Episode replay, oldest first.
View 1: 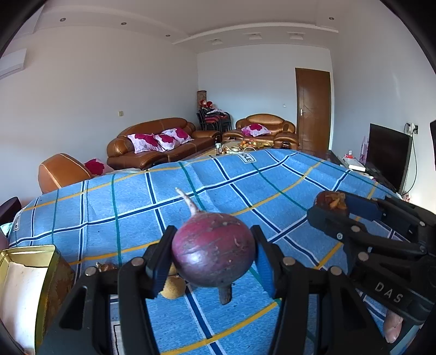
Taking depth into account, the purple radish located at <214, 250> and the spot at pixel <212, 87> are 462 centimeters apart.
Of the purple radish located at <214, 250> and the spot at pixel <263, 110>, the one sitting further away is the spot at pixel <263, 110>.
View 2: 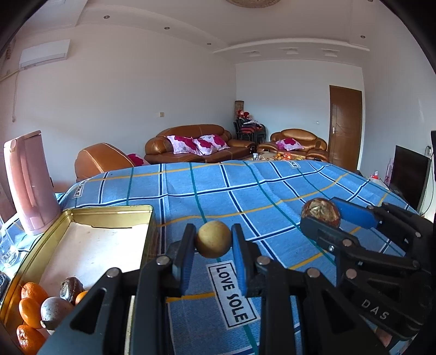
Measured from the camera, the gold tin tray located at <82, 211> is 24 centimeters away.
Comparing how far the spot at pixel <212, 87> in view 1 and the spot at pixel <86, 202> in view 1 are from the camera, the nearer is the spot at pixel <86, 202> in view 1.
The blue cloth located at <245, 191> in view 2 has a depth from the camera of 39 centimeters.
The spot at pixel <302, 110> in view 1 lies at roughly 329 centimeters from the camera.
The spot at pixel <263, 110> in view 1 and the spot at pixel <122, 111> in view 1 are 311 centimeters apart.
